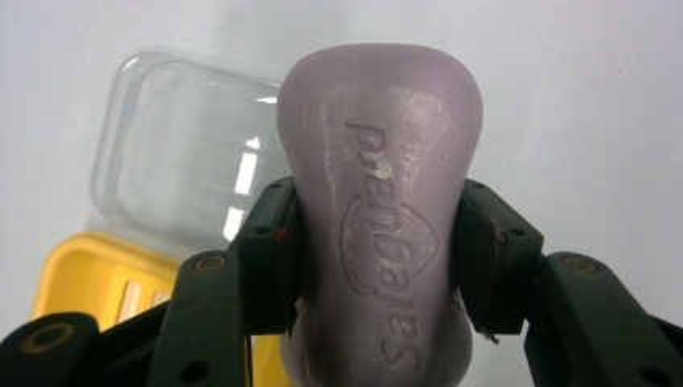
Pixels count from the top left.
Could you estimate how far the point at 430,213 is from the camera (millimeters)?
About 83mm from the camera.
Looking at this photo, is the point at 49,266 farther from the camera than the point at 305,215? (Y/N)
Y.
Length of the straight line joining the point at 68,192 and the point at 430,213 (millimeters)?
~217mm
